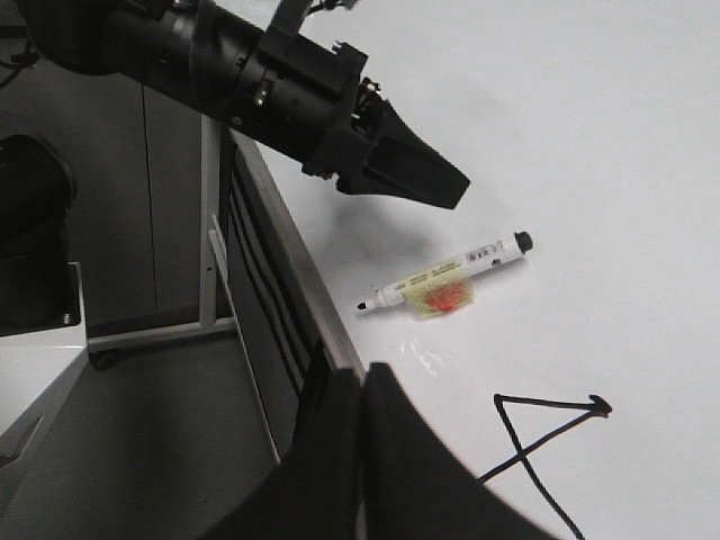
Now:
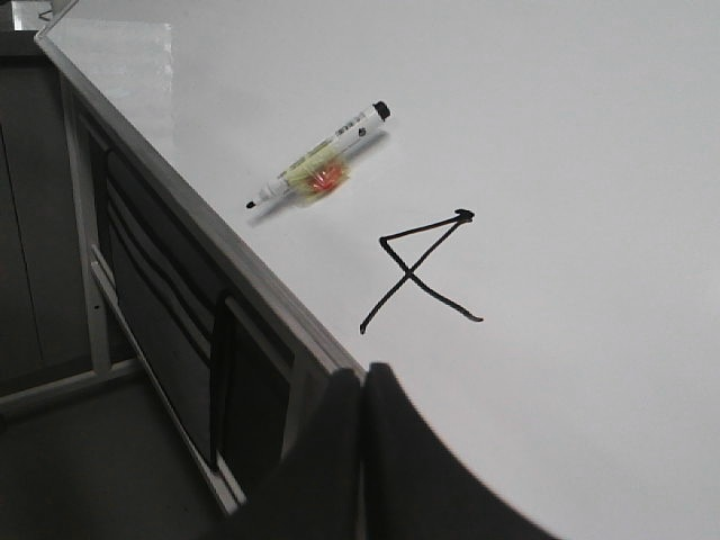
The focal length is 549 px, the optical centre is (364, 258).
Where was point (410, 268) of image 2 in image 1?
[523, 448]
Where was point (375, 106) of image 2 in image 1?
[516, 235]
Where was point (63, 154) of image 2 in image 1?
[198, 130]
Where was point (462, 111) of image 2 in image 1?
[622, 263]
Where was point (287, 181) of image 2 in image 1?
[404, 295]
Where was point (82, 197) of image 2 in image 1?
[210, 173]
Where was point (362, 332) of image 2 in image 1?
hidden
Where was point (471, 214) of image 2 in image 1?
[608, 408]
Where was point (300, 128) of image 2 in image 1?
[430, 219]
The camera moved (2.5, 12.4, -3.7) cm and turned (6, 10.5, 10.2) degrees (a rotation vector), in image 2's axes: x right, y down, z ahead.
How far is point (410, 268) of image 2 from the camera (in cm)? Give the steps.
Same point in image 1: (523, 448)
Lens distortion: small
Without the rotation = (523, 448) rotated by (-6, -10.5, -10.2) degrees = (459, 483)
Parallax in y = 483 − 268 = 215 px
Pixels from centre = 483 − 258 = 225 px
Depth = (focal length × move down − pixels from centre × move ahead) ÷ parallax = (549 × 12.4 − 225 × (-3.7)) ÷ 215 = (6807.6 − (-832.5)) ÷ 215 = 7640.1 ÷ 215 = 35.5 cm
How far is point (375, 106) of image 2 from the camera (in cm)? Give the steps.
Same point in image 1: (516, 235)
Lens distortion: small
Without the rotation = (516, 235) rotated by (-6, -10.5, -10.2) degrees = (411, 275)
Parallax in y = 275 − 106 = 169 px
Pixels from centre = 275 − 258 = 17 px
Depth = (focal length × move down − pixels from centre × move ahead) ÷ parallax = (549 × 12.4 − 17 × (-3.7)) ÷ 169 = (6807.6 − (-62.9)) ÷ 169 = 6870.5 ÷ 169 = 40.7 cm
